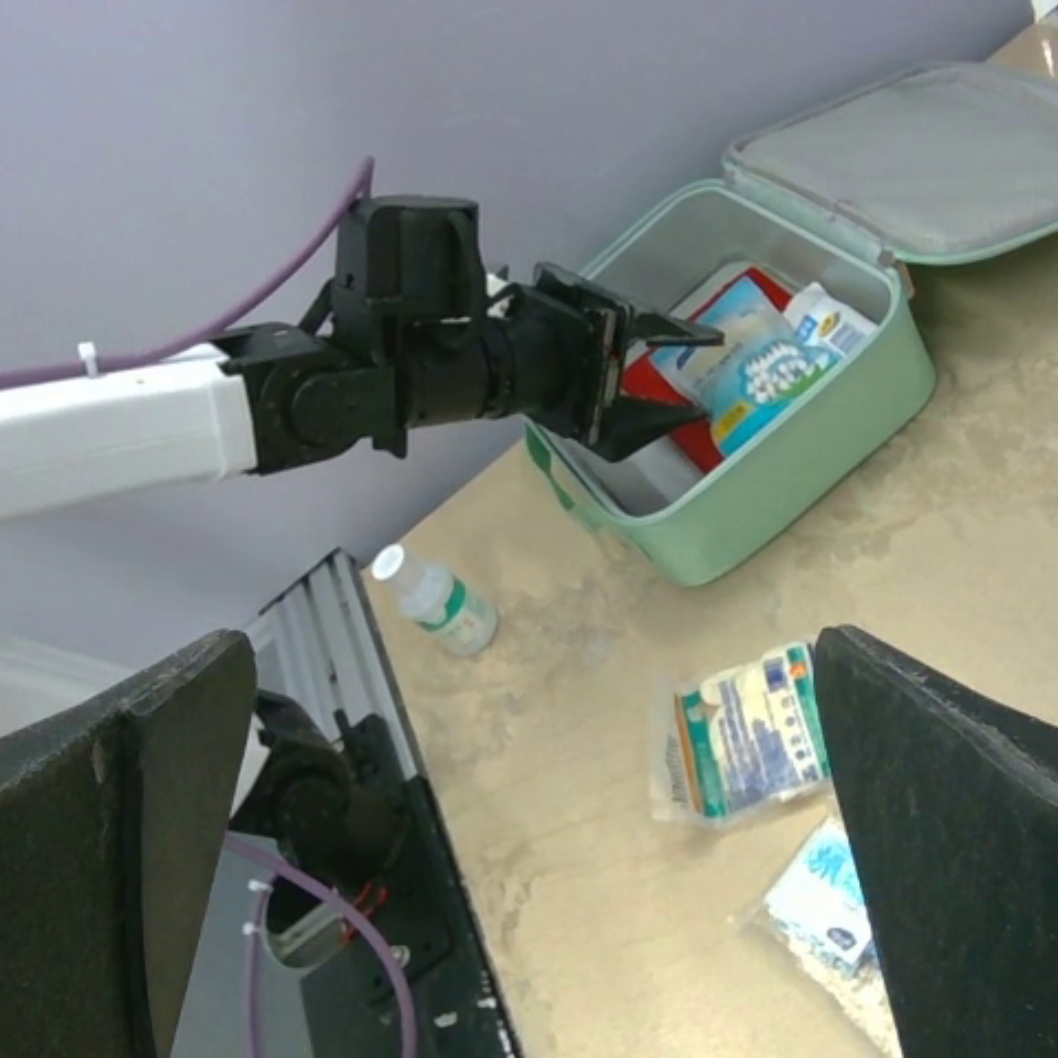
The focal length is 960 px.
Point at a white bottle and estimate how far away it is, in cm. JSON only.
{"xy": [437, 600], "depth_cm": 67.0}
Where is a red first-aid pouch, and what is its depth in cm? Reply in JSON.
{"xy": [651, 375], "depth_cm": 61.2}
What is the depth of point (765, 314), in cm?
65.9
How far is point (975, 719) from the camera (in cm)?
10.1
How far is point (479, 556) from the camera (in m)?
0.762
